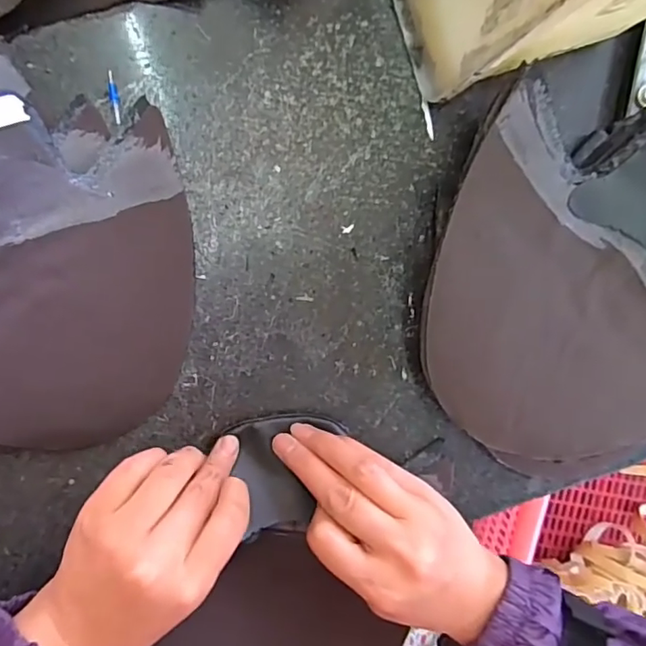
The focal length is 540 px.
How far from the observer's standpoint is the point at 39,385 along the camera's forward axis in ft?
0.880

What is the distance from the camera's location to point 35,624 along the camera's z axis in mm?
237

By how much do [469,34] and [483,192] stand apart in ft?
0.249

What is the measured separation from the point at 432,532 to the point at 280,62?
262 mm

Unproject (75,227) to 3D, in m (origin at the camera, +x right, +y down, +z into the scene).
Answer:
(-0.131, -0.050, 0.265)

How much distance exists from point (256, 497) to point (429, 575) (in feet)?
0.312

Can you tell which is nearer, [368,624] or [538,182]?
[538,182]

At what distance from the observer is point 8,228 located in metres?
0.243

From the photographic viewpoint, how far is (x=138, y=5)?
0.925 ft

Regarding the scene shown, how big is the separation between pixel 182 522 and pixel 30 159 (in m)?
0.189

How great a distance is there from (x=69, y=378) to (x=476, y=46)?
0.872 ft

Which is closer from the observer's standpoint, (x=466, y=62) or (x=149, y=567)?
(x=149, y=567)

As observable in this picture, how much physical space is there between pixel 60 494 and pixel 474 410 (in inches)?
9.31

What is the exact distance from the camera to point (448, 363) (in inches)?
11.61

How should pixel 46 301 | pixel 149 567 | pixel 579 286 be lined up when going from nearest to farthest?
pixel 149 567, pixel 46 301, pixel 579 286

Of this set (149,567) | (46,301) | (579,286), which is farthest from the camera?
(579,286)

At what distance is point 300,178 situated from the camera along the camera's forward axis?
12.05 inches

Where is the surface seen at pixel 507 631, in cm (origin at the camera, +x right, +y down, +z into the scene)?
(9.1, 15.8, 28.6)

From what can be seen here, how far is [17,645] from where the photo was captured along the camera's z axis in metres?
0.224

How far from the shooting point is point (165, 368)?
0.299 meters

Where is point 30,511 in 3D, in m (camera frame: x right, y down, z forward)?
(-0.169, 0.109, 0.283)

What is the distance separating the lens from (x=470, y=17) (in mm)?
270

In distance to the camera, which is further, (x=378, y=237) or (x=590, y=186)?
(x=378, y=237)
